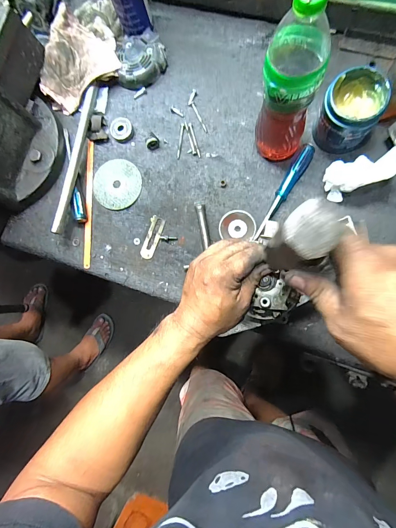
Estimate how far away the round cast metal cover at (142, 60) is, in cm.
58.3
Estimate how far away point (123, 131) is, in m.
0.569
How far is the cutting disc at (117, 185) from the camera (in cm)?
57.7
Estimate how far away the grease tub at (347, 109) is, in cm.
47.4
